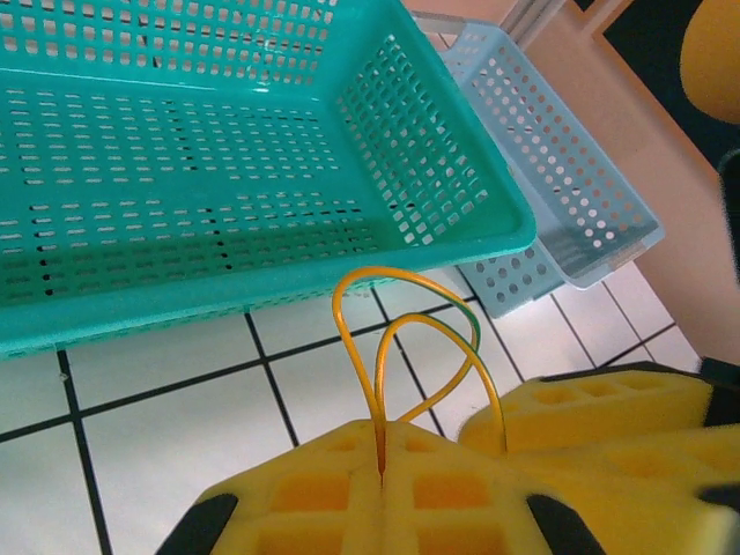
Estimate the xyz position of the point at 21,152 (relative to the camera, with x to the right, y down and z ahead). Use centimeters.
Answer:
(-20.4, -7.5, 26.7)

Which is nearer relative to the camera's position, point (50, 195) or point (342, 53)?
point (50, 195)

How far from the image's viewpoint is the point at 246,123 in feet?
1.199

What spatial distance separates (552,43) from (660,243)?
1.086 ft

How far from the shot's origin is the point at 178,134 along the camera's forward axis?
1.079 feet

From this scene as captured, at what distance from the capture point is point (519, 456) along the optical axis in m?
0.095

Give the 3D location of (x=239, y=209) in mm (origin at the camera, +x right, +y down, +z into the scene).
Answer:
(-90, -49, 322)

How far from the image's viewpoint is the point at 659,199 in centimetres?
59.2

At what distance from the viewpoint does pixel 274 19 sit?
1.134 feet

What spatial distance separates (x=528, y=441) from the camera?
10.4 centimetres

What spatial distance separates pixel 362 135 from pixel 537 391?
31.8 centimetres

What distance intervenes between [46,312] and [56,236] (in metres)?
0.141

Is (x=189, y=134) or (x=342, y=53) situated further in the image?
(x=342, y=53)

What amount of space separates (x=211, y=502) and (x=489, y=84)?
0.567 metres

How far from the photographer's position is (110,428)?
0.224 meters

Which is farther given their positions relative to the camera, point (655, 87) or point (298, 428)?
point (655, 87)

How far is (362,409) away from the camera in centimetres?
29.3
